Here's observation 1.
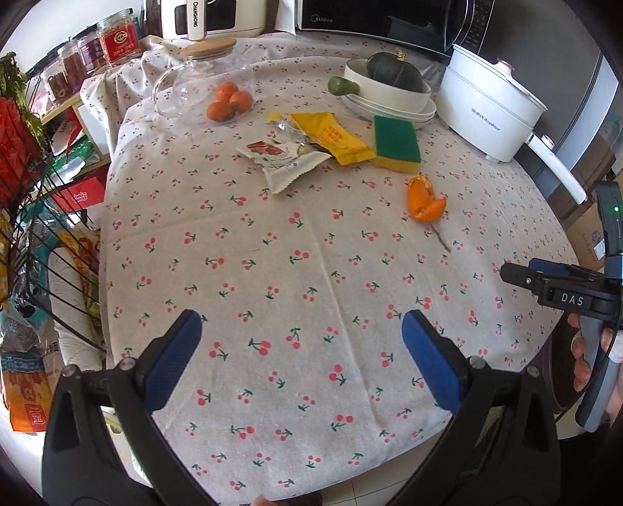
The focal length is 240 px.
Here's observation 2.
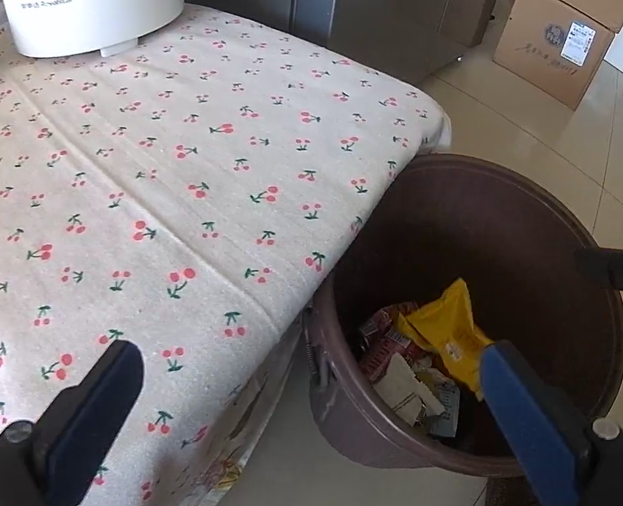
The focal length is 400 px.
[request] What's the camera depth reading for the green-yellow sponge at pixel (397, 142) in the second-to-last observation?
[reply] 27.6 cm
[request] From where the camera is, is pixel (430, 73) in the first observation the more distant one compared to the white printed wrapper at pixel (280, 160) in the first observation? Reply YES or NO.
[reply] YES
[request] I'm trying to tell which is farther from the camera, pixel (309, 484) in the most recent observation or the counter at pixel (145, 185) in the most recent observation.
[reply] pixel (309, 484) in the most recent observation
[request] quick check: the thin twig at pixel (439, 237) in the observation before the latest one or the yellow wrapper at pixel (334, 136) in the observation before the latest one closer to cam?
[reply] the thin twig
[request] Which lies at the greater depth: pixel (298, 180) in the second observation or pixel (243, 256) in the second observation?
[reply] pixel (298, 180) in the second observation
